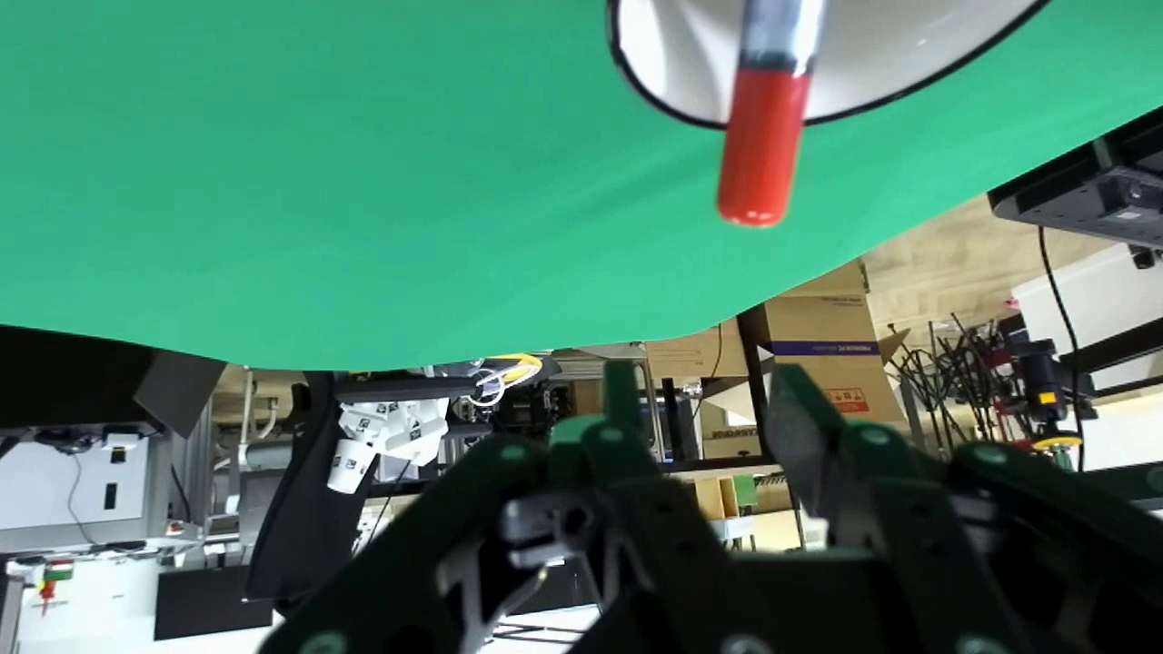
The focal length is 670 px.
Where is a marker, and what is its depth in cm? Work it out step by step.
Position in the image: (763, 150)
Endpoints: (731, 104), (804, 116)
Apparent span = sqrt((804 - 731)^2 + (116 - 104)^2) = 74 px
Physical span: about 1.6 cm
Depth = focal length * physical span / apparent span = 670 * 1.6 / 74 = 14.5 cm
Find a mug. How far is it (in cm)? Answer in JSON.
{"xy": [895, 54], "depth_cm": 15.4}
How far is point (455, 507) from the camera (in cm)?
10.4
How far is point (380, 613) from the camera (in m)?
0.08
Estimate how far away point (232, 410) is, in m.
3.51
